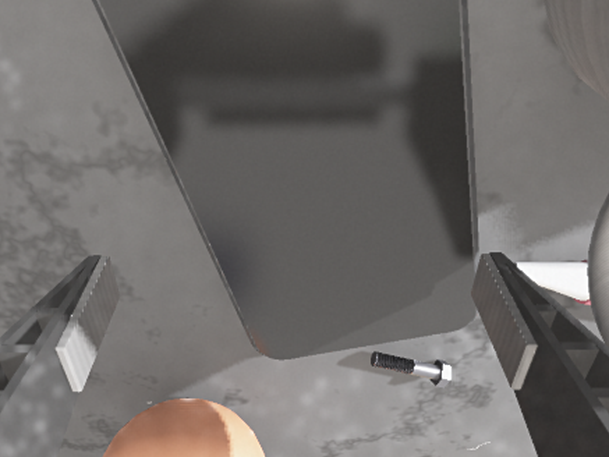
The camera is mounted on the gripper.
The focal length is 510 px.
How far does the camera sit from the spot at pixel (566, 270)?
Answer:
140 mm
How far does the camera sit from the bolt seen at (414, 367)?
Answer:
168 mm
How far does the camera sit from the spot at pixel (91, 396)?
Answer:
183 mm
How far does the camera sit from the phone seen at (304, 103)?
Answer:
110 mm
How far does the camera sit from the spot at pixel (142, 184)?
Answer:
130 mm
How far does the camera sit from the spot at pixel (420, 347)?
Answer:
170 mm
